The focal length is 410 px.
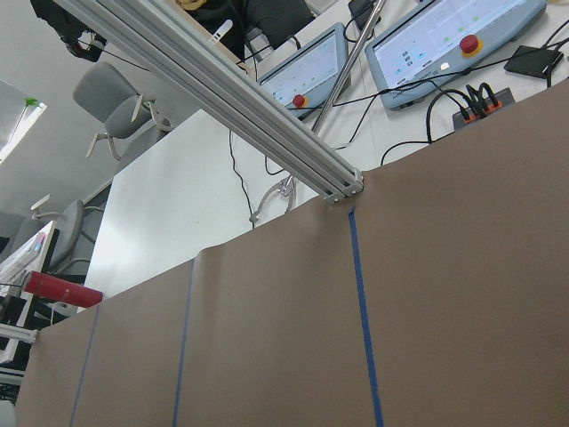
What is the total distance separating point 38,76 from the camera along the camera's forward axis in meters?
2.75

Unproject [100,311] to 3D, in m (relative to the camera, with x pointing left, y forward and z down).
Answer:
(0.483, 1.074, 0.261)

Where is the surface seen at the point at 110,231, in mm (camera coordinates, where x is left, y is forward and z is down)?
(649, 1524, 73)

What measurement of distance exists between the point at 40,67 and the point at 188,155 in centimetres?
201.1

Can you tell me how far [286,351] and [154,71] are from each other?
41.9cm

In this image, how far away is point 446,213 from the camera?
0.53 m

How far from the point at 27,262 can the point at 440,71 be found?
2099mm

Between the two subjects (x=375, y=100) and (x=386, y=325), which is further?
(x=375, y=100)

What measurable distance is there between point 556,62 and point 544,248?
0.34 m

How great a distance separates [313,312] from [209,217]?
1.882 ft

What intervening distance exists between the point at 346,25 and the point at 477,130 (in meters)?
0.58

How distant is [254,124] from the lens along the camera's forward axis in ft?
1.69

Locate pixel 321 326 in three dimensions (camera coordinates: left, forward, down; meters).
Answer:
(-0.051, 0.585, 0.163)

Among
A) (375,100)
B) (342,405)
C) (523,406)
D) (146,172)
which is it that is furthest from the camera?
(146,172)

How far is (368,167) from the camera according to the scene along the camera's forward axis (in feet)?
2.60

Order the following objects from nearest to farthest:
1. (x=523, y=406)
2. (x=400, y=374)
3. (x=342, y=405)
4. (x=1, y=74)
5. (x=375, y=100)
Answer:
(x=523, y=406), (x=400, y=374), (x=342, y=405), (x=375, y=100), (x=1, y=74)

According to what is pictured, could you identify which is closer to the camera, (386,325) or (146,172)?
(386,325)

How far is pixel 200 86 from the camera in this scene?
1.516 feet

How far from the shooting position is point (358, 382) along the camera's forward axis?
0.51 meters

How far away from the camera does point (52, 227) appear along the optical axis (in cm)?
210.2

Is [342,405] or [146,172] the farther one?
[146,172]

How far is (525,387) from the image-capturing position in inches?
15.54

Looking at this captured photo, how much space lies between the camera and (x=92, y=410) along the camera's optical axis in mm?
908
